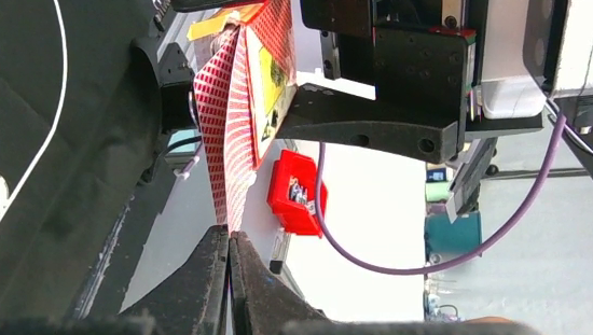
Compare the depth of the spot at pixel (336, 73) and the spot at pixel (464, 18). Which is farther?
the spot at pixel (336, 73)
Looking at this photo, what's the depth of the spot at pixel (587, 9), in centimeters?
16.2 cm
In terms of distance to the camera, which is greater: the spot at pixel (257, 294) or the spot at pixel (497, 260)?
the spot at pixel (497, 260)
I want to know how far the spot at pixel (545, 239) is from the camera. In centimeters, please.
271.7 cm
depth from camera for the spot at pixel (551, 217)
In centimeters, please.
278.3 cm
